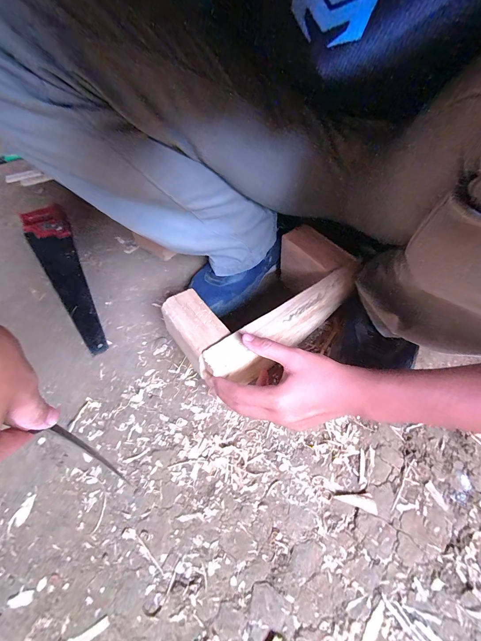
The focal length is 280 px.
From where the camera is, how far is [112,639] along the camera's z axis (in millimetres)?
287

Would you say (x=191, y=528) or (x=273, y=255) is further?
(x=273, y=255)

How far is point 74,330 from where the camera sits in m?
0.496

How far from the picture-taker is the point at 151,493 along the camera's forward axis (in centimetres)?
35.7

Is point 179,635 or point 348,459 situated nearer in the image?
point 179,635

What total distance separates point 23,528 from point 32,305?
14.33 inches

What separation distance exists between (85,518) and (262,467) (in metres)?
0.229

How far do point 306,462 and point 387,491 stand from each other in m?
0.102

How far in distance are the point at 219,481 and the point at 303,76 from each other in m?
0.453

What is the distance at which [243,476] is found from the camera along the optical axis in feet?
1.187

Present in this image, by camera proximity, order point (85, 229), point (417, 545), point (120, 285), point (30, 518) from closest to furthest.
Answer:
1. point (417, 545)
2. point (30, 518)
3. point (120, 285)
4. point (85, 229)

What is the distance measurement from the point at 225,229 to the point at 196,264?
0.641ft

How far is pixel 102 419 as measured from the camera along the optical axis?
0.414 metres

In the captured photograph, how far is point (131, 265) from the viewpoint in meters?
0.581

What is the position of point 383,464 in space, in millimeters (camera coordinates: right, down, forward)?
(186, 189, 367)

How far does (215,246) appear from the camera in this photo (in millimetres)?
404

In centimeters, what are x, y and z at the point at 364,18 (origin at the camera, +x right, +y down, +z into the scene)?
(6.0, -14.7, 13.6)

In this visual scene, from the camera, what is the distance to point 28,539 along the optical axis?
1.124ft

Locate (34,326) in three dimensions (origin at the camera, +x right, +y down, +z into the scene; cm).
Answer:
(-36.6, 1.1, 49.8)

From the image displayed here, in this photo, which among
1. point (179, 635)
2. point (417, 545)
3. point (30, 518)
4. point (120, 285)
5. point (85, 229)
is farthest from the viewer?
point (85, 229)

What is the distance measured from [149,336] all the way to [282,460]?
0.295 m

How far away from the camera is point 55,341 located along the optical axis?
1.592 ft

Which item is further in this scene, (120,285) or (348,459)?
(120,285)
